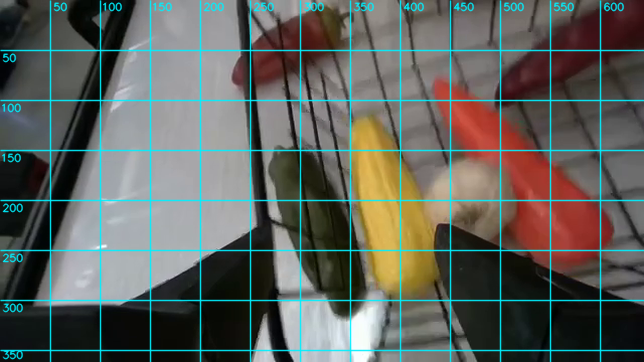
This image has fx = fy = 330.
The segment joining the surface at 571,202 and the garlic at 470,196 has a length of 5.0 cm.
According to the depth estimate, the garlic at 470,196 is 16.7 cm from the camera.
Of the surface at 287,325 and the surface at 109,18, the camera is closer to the surface at 287,325.
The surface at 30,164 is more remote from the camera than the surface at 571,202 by 116.8 cm.
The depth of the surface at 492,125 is 19.8 cm.
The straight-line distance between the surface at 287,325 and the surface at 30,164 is 163.6 cm.
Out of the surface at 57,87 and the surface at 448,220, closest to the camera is the surface at 448,220.
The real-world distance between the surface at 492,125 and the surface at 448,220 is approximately 7.0 cm.
